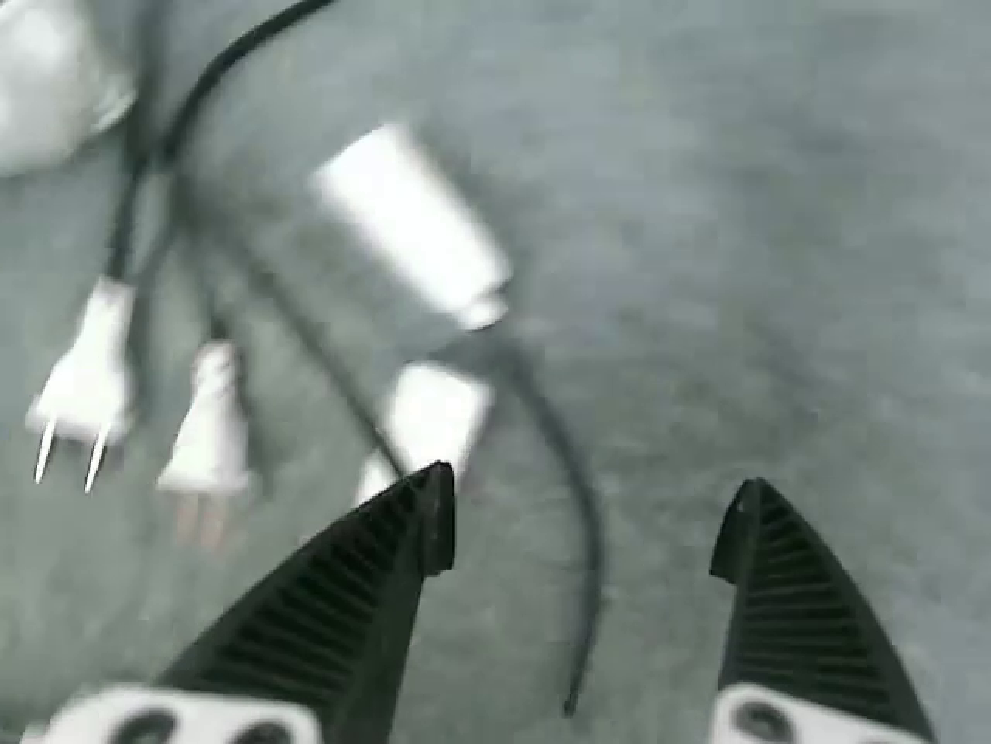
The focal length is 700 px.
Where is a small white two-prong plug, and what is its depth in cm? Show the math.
Position in the image: (208, 468)
Edges: (190, 528), (238, 376)
Apparent span = √((238 − 190)² + (528 − 376)²) = 159 px
Physical span ≈ 4.6 cm
Distance from the camera = focal length × physical span ÷ apparent span = 700 × 4.6 ÷ 159 = 20.3 cm
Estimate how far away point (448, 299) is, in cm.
17.8
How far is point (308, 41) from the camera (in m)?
0.197
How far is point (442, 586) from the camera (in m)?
0.210
